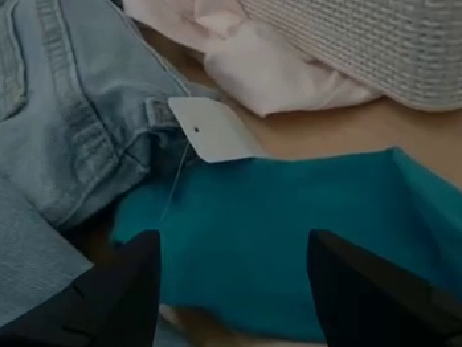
For the next grasp on the teal garment at (256, 237), shift left or shift right?
=> Right.
Please report the up or down distance, in the wrist camera image, between the gripper's pointing line and the paper tag at (209, 131).
=> Up 0.8 centimeters.
How much space is there between your fingertips and the pale pink garment at (216, 39)?
=> 16.4 centimeters.
How far back from the lens is the teal garment at (256, 237)?
=> 17.1 centimeters.
How far forward is the paper tag at (209, 131), measured from the fingertips along where the gripper points?
=> 8.2 centimeters.
